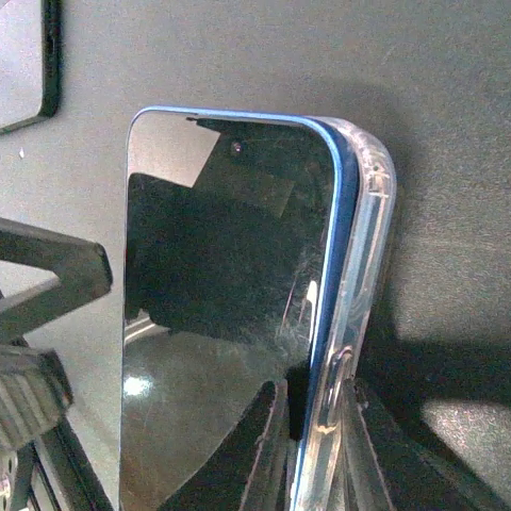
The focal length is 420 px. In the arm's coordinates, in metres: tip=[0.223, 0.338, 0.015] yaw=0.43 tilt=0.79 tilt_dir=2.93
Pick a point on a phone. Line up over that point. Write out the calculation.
Phone: at (14, 48)
Spot straight below the gripper: (316, 401)
Gap right in the picture: about -0.229 m
Gap up in the picture: about 0.156 m
Picture right, in the arm's axes = (cos(yaw), sin(yaw)) = (cos(0.43), sin(0.43)) = (0.909, 0.417)
Picture up, in the arm's axes = (-sin(yaw), cos(yaw)) = (-0.417, 0.909)
Move = gap right * picture right + gap up * picture up = -0.229 * (0.909, 0.417) + 0.156 * (-0.417, 0.909) = (-0.273, 0.046) m
Target = tip + move = (0.223, 0.338) + (-0.273, 0.046) = (-0.050, 0.384) m
Distance to move = sqrt((-0.273)^2 + 0.046^2) = 0.277 m
Lined up before moving (within 0.02 m)? 0.277 >= 0.02, so no
